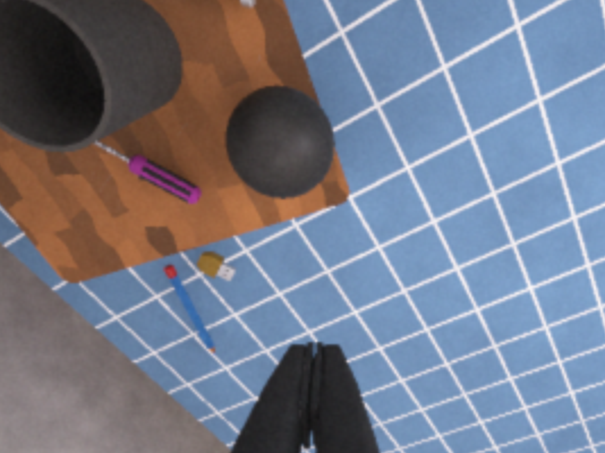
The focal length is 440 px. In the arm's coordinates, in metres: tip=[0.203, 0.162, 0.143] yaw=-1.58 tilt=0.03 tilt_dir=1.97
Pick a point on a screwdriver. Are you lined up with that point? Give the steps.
Screwdriver: pixel (159, 175)
Where the gripper would land: (345, 139)
Offset right in the image ≈ -0.130 m
Offset up in the image ≈ -0.021 m
Image right, in the arm's axes = (cos(yaw), sin(yaw)) = (cos(-1.58), sin(-1.58)) = (-0.009, -1.000)
Image up, in the arm's axes = (-sin(yaw), cos(yaw)) = (1.000, -0.009)
Move = offset right × image right + offset up × image up = -0.130 × (-0.009, -1.000) + (-0.021) × (1.000, -0.009) = (-0.020, 0.130) m
Target = tip + move = (0.203, 0.162) + (-0.020, 0.130) = (0.183, 0.292) m
Distance to move = √((-0.020)² + 0.130²) = 0.132 m
Lined up (within 0.02 m)? 0.132 ≥ 0.02, so no
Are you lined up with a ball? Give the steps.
Ball: pixel (279, 141)
Where the gripper would land: (345, 139)
Offset right in the image ≈ -0.034 m
Offset up in the image ≈ 0.016 m
Image right, in the arm's axes = (cos(yaw), sin(yaw)) = (cos(-1.58), sin(-1.58)) = (-0.009, -1.000)
Image up, in the arm's axes = (-sin(yaw), cos(yaw)) = (1.000, -0.009)
Move = offset right × image right + offset up × image up = -0.034 × (-0.009, -1.000) + 0.016 × (1.000, -0.009) = (0.016, 0.034) m
Target = tip + move = (0.203, 0.162) + (0.016, 0.034) = (0.219, 0.196) m
Distance to move = √(0.016² + 0.034²) = 0.038 m
Lined up (within 0.02 m)? 0.038 ≥ 0.02, so no
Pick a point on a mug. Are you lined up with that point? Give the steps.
Mug: pixel (41, 53)
Where the gripper would land: (345, 139)
Offset right in the image ≈ -0.167 m
Offset up in the image ≈ 0.056 m
Image right, in the arm's axes = (cos(yaw), sin(yaw)) = (cos(-1.58), sin(-1.58)) = (-0.009, -1.000)
Image up, in the arm's axes = (-sin(yaw), cos(yaw)) = (1.000, -0.009)
Move = offset right × image right + offset up × image up = -0.167 × (-0.009, -1.000) + 0.056 × (1.000, -0.009) = (0.058, 0.166) m
Target = tip + move = (0.203, 0.162) + (0.058, 0.166) = (0.261, 0.328) m
Distance to move = √(0.058² + 0.166²) = 0.176 m
Lined up (within 0.02 m)? 0.176 ≥ 0.02, so no
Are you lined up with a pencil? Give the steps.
Pencil: pixel (189, 306)
Where the gripper would land: (345, 139)
Offset right in the image ≈ -0.137 m
Offset up in the image ≈ -0.139 m
Image right, in the arm's axes = (cos(yaw), sin(yaw)) = (cos(-1.58), sin(-1.58)) = (-0.009, -1.000)
Image up, in the arm's axes = (-sin(yaw), cos(yaw)) = (1.000, -0.009)
Move = offset right × image right + offset up × image up = -0.137 × (-0.009, -1.000) + (-0.139) × (1.000, -0.009) = (-0.138, 0.138) m
Target = tip + move = (0.203, 0.162) + (-0.138, 0.138) = (0.065, 0.300) m
Distance to move = √((-0.138)² + 0.138²) = 0.195 m
Lined up (within 0.02 m)? 0.195 ≥ 0.02, so no
